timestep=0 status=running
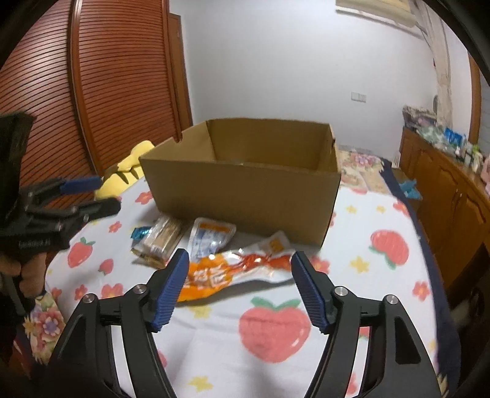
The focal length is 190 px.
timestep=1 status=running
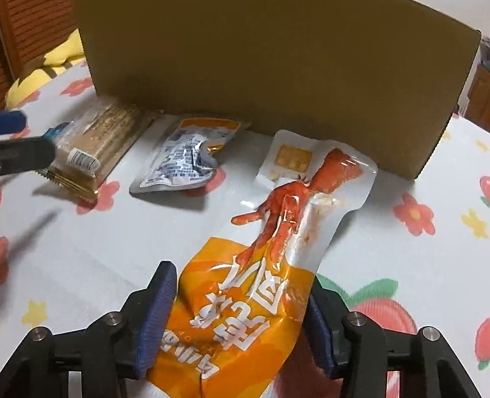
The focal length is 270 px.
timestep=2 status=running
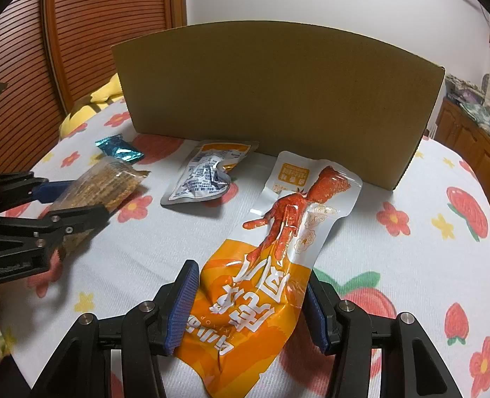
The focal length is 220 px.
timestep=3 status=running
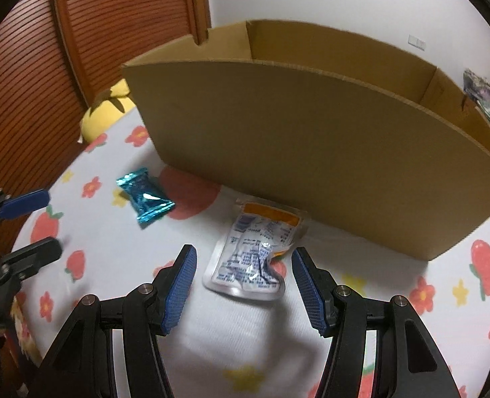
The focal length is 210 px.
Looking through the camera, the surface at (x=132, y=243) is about 16 cm away.
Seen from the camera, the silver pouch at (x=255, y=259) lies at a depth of 14 cm.
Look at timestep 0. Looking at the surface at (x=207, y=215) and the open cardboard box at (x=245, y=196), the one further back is the surface at (x=207, y=215).
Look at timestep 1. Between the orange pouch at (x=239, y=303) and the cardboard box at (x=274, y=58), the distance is 14 cm.
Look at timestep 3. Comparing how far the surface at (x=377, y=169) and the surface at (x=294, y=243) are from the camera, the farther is the surface at (x=294, y=243).
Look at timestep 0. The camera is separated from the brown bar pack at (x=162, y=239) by 26 cm.
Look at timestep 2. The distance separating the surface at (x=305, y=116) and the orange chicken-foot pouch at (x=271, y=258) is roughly 11 cm.
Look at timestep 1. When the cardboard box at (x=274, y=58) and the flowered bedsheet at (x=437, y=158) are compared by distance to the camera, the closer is the cardboard box.
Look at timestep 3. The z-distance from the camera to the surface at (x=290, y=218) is 15 cm.
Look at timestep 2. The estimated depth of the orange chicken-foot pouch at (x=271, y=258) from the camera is 11 cm.
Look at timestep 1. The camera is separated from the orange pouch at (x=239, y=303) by 10 cm.
